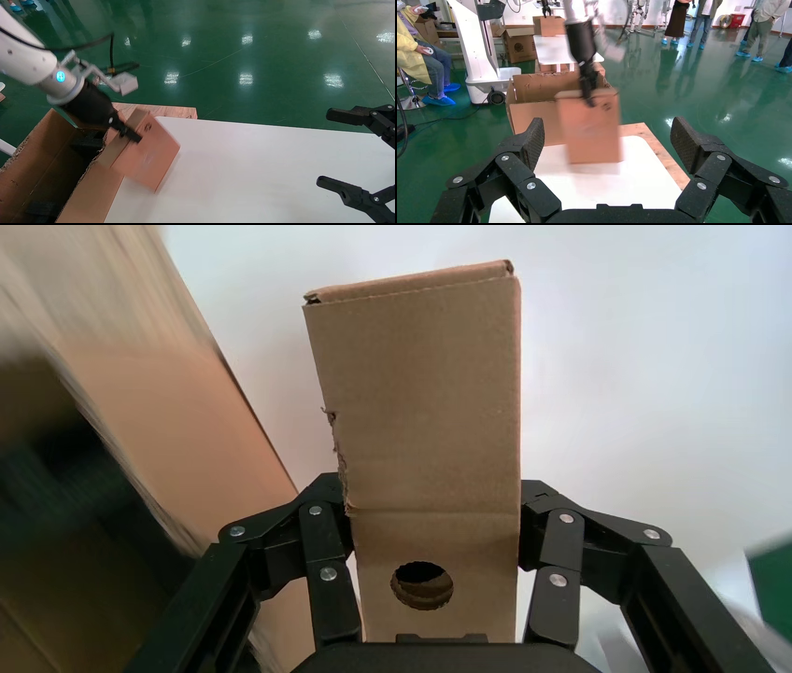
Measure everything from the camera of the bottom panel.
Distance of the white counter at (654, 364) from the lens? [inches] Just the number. 14
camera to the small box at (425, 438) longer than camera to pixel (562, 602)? yes
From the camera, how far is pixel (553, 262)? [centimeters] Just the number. 33
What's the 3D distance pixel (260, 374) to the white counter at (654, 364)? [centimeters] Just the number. 35
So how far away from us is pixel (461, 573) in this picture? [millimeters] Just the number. 133
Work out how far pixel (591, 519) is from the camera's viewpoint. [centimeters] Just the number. 12
